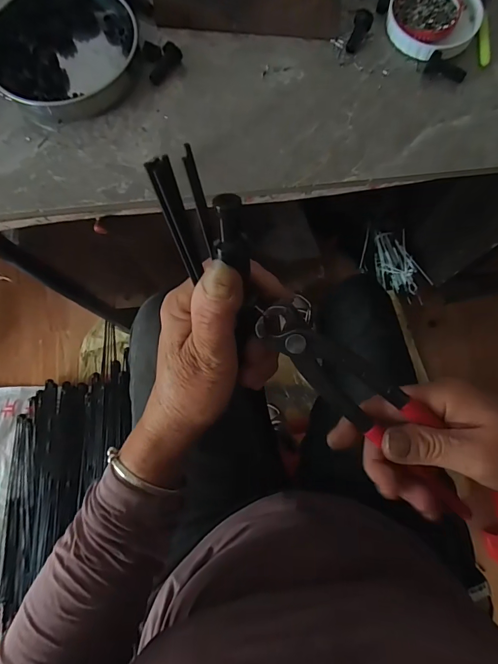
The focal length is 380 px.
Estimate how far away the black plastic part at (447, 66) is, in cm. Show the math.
Edge pixels: (426, 62), (465, 76)
Physical size: about 4.0 cm
Apparent size = sqrt((465 - 426)^2 + (76 - 62)^2) = 41 px
Distance from the camera = focal length * physical size / apparent size = 380 * 4.0 / 41 = 37.1 cm
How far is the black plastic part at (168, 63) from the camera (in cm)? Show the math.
Edge pixels: (174, 43), (154, 85)
Physical size: about 4.5 cm
Apparent size = sqrt((174 - 154)^2 + (85 - 43)^2) = 47 px
Distance from the camera = focal length * physical size / apparent size = 380 * 4.5 / 47 = 36.4 cm
